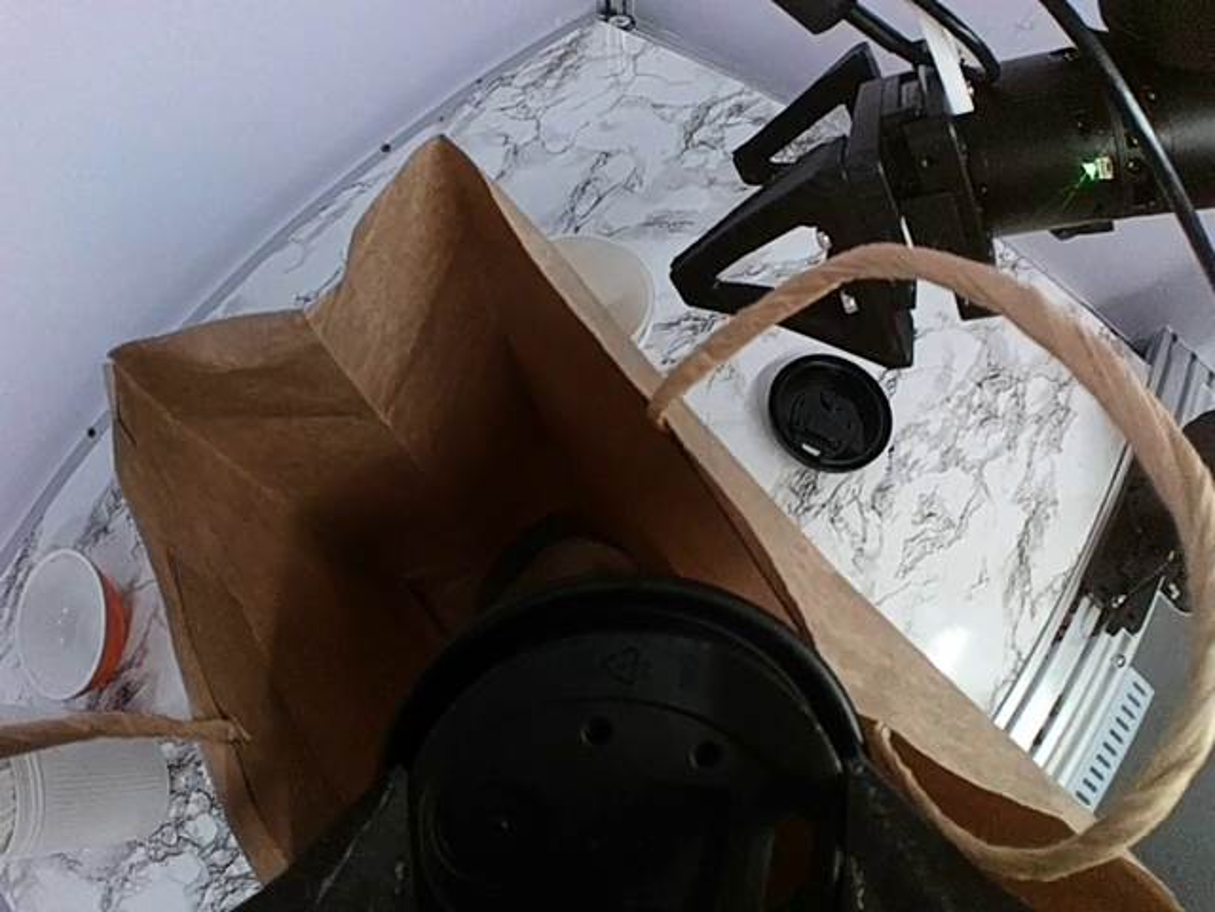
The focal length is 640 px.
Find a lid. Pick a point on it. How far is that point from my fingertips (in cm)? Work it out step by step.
Where the fingertips would meet: at (625, 801), depth ≈ 9.3 cm
Lid: at (828, 409), depth ≈ 43.9 cm
Ahead = object depth − fingertip depth = 43.9 − 9.3 = 34.6 cm
Right of the fingertips ≈ 14.8 cm
Down from the fingertips ≈ -9.5 cm
Distance = √(ahead² + right² + down²) = √(34.6² + 14.8² + (-9.5)²) = 38.8 cm
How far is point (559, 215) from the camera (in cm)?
51.5
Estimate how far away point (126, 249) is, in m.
0.42
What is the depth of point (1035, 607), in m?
0.39
